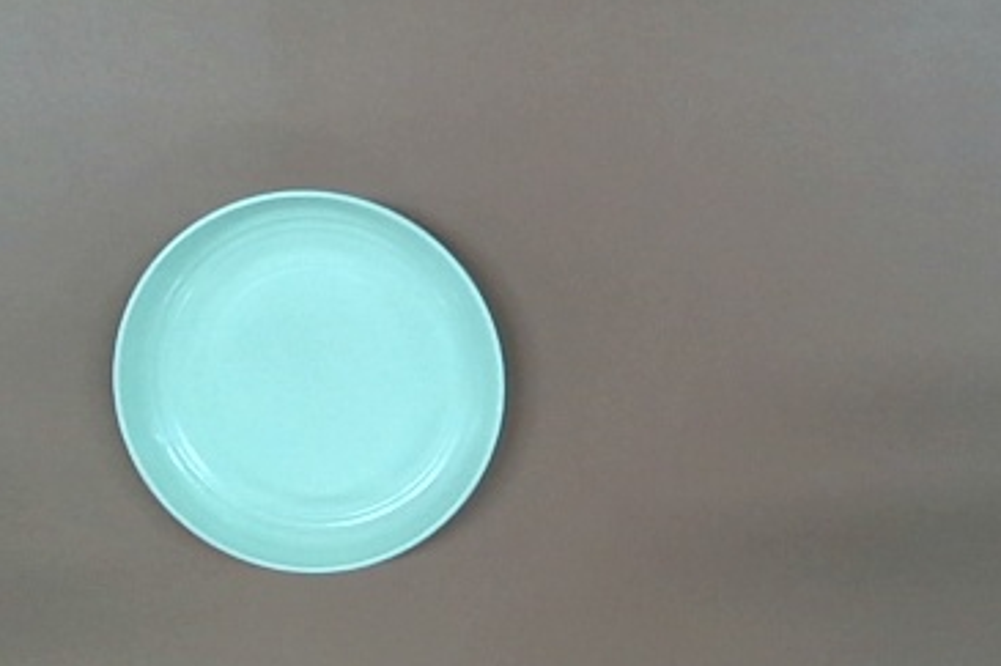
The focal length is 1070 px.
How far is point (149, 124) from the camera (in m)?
0.54
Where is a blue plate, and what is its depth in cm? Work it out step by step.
Pixel: (305, 352)
Opposite edges: (116, 382), (503, 382)
Span in the image = 503 − 116 = 387 px
Actual span ≈ 19.7 cm
Depth = focal length × actual span / span in the image = 1070 × 19.7 / 387 = 54.5 cm
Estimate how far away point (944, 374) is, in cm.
55.9
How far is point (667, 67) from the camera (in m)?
0.53
